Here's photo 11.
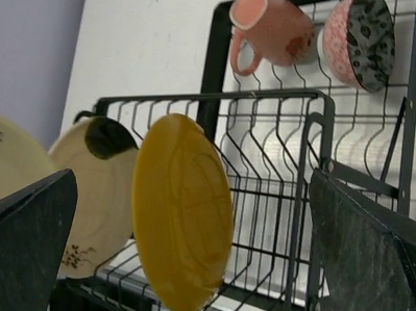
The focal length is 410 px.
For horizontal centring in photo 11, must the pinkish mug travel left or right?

left

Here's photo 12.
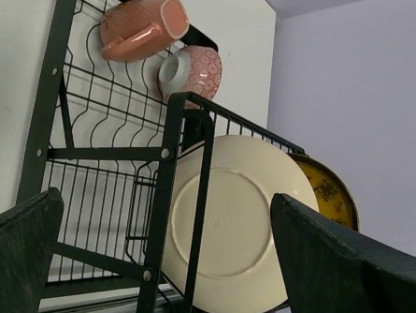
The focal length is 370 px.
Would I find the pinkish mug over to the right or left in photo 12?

left

